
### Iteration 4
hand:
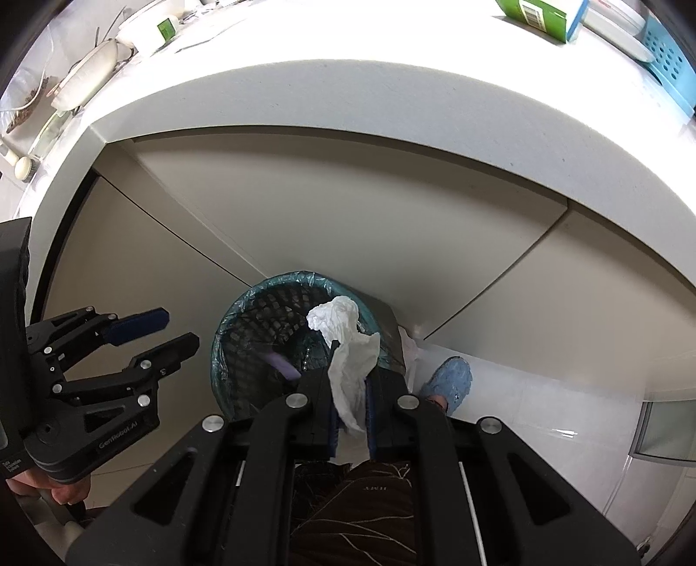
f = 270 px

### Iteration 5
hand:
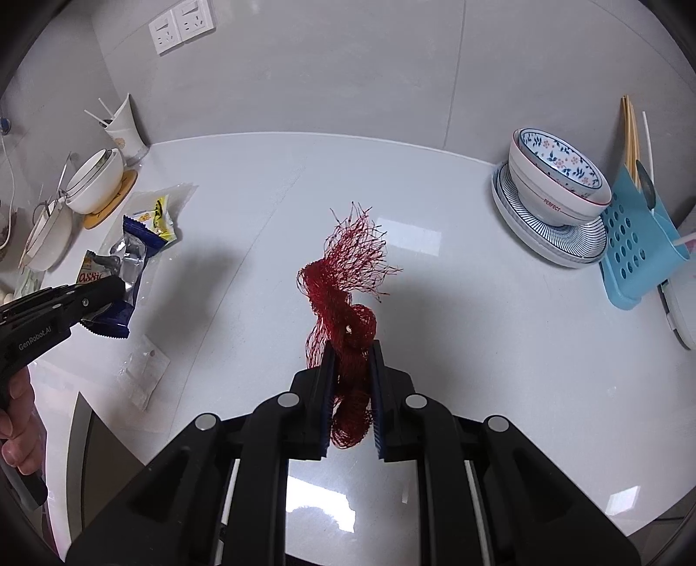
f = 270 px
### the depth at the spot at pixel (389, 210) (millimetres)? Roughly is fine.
316

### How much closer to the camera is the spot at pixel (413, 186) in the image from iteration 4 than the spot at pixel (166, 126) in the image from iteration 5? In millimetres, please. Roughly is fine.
299

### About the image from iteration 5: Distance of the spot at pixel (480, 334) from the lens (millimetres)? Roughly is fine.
236

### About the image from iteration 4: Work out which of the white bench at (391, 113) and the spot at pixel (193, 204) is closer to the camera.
white bench at (391, 113)

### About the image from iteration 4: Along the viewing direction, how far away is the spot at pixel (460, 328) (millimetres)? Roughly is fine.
435

